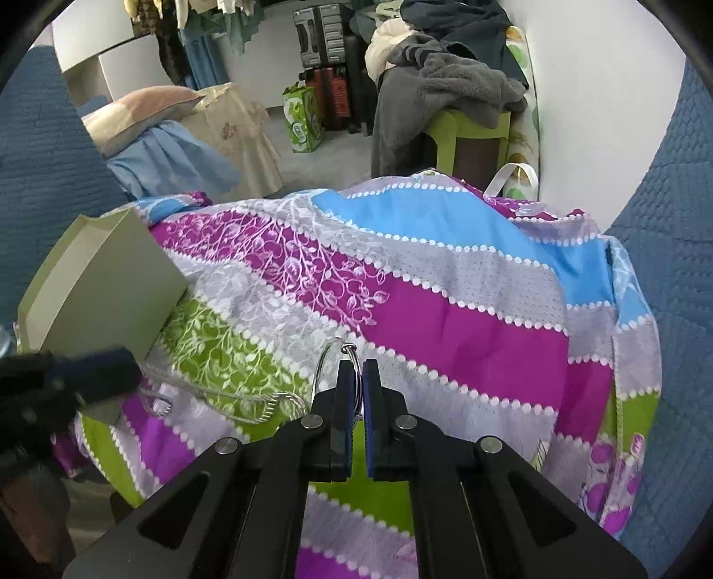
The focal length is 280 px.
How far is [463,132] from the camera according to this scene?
47.8 centimetres

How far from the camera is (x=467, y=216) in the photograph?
0.789 feet

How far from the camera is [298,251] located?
26.2 centimetres

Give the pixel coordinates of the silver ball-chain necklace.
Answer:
(232, 401)

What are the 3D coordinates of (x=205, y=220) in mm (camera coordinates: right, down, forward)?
(-175, -90, 278)

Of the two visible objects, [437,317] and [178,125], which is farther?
[178,125]

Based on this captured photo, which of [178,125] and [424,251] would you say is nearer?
[424,251]

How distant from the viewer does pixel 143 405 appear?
0.18 meters

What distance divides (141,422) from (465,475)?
25.1cm

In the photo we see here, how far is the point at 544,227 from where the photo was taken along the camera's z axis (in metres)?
0.22

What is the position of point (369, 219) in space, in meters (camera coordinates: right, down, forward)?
(0.015, -0.083, 0.283)

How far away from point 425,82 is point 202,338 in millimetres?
571

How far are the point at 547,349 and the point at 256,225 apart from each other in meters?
0.30

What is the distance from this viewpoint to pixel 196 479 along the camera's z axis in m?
0.05

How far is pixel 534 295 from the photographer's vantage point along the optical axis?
193mm

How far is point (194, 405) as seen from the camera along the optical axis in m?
0.18

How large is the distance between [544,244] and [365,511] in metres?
0.28

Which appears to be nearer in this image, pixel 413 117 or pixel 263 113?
pixel 413 117
